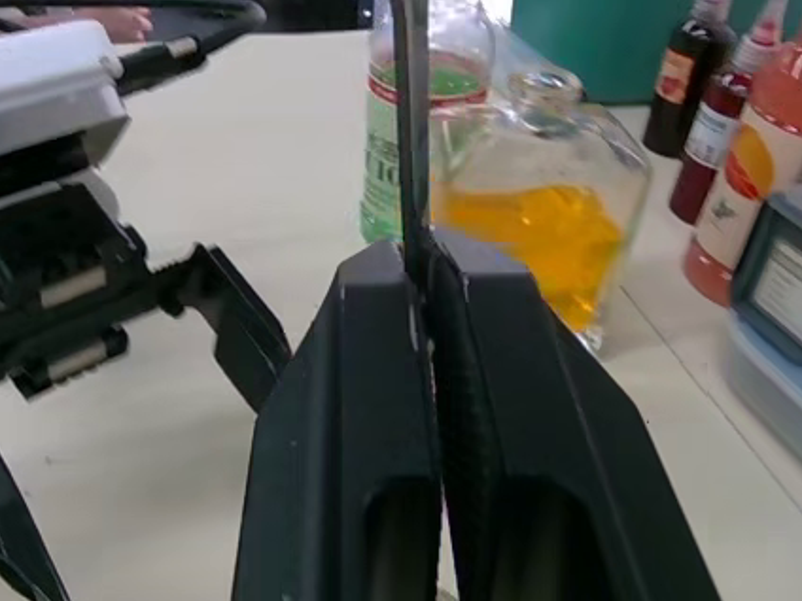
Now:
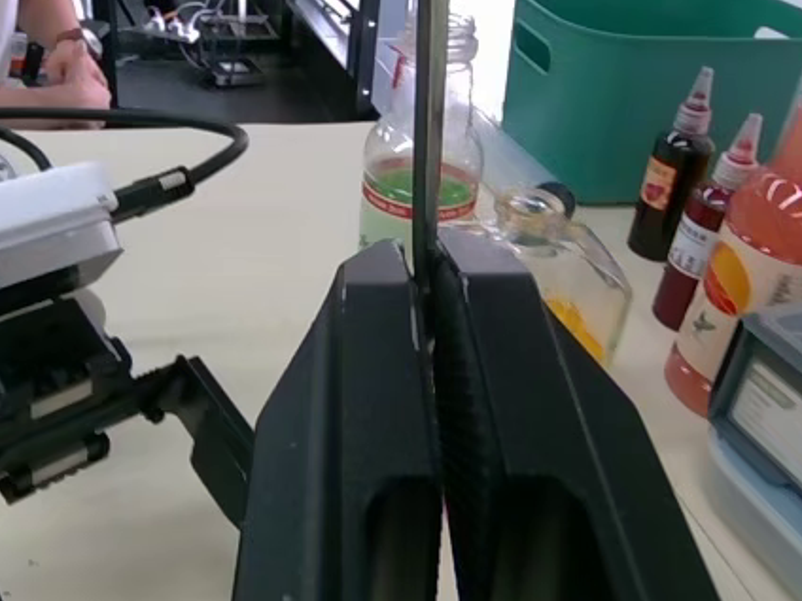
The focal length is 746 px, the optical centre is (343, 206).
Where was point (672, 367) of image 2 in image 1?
[690, 258]
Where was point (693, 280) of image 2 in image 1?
[711, 170]
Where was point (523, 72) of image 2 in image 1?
out of view
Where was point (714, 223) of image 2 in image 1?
[734, 110]
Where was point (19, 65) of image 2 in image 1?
out of view
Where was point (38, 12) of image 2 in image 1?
out of view
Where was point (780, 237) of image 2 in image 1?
out of view
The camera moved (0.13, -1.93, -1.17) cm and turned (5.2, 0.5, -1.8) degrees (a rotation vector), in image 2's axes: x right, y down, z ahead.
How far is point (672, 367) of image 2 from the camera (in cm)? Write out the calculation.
Match in image 1: (690, 258)
Lens distortion: small
Without the rotation = (690, 258) rotated by (-5.2, -0.5, 1.8) degrees = (683, 337)
Disparity in y = 337 - 367 = -30 px
Pixels from centre = 337 - 206 = 131 px
Depth = (focal length · move down - pixels from centre · move ahead) / disparity = (746 · (-1.93) - 131 · (-1.17)) / (-30) = (-1439.78 - (-153.27)) / (-30) = -1286.51 / (-30) = 42.9 cm
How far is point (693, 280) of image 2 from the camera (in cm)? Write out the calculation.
Match in image 1: (711, 170)
Lens distortion: small
Without the rotation = (711, 170) rotated by (-5.2, -0.5, 1.8) degrees = (703, 249)
Disparity in y = 249 - 280 = -31 px
Pixels from centre = 249 - 206 = 43 px
Depth = (focal length · move down - pixels from centre · move ahead) / disparity = (746 · (-1.93) - 43 · (-1.17)) / (-31) = (-1439.78 - (-50.31)) / (-31) = -1389.47 / (-31) = 44.8 cm
